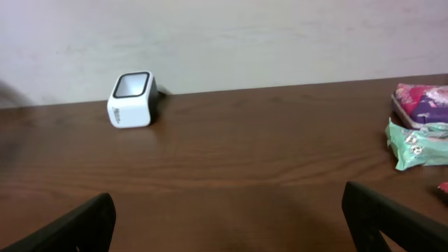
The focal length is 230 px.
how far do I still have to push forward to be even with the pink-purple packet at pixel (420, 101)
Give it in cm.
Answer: about 27.8 centimetres
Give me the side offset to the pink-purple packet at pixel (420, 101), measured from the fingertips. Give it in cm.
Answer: right: 32.0 centimetres
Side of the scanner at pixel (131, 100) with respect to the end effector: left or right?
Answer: left
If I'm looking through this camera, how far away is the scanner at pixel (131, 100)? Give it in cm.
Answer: about 46.2 centimetres
